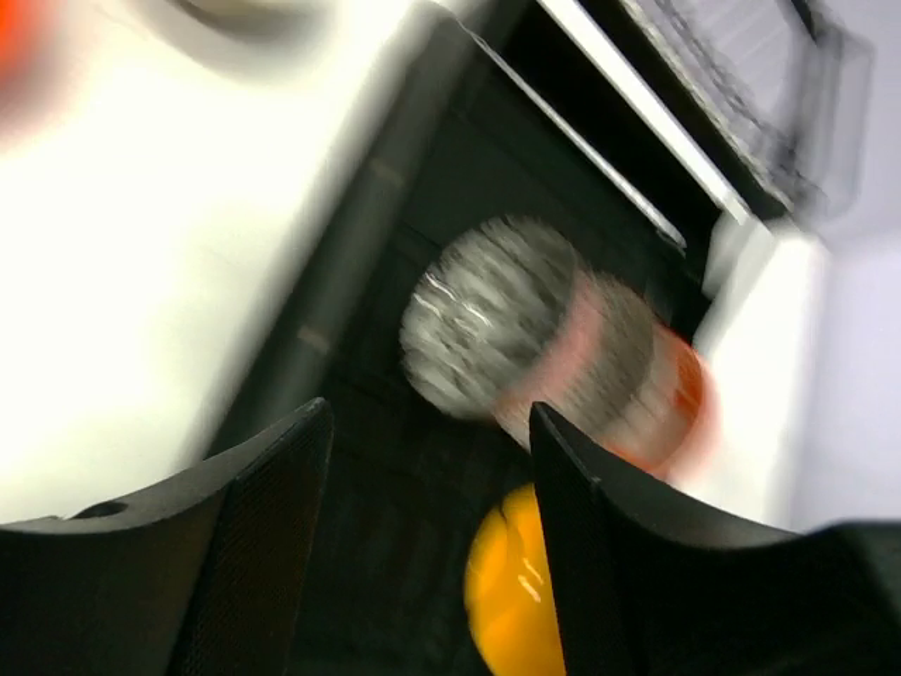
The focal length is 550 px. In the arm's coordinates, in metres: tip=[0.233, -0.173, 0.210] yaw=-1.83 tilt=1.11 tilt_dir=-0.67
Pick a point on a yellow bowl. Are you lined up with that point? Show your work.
Yellow bowl: at (508, 597)
Going straight down, the gripper lands at: (248, 395)
Error right in the picture ≈ 0.151 m
Error up in the picture ≈ -0.119 m
Picture right, in the arm's axes = (cos(yaw), sin(yaw)) = (cos(-1.83), sin(-1.83)) = (-0.256, -0.967)
Picture up, in the arm's axes = (-sin(yaw), cos(yaw)) = (0.967, -0.256)
Move = error right * picture right + error up * picture up = 0.151 * (-0.256, -0.967) + (-0.119) * (0.967, -0.256) = (-0.154, -0.116) m
Target = tip + move = (0.233, -0.173) + (-0.154, -0.116) = (0.079, -0.289) m
Length of the move = sqrt((-0.154)^2 + (-0.116)^2) = 0.193 m
Lined up (within 0.02 m)? 0.193 >= 0.02, so no
